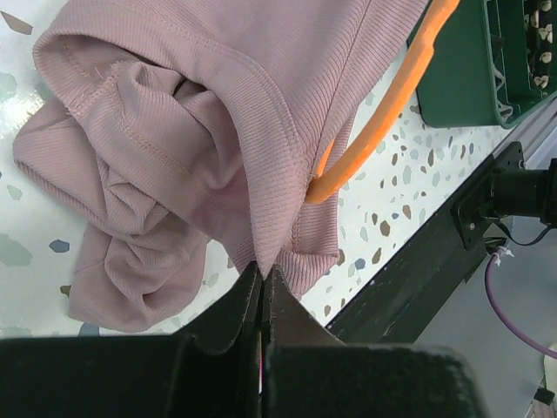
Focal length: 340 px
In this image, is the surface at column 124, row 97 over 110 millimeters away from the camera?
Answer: Yes
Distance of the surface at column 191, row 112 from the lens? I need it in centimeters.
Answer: 17.0 centimeters.
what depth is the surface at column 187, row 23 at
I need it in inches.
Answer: Roughly 7.2 inches.
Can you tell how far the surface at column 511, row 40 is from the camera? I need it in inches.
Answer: 14.5 inches or so.
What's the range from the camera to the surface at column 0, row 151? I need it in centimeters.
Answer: I'd say 17.6 centimeters.
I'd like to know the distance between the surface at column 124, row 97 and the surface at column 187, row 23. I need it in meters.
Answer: My estimate is 0.054 meters.
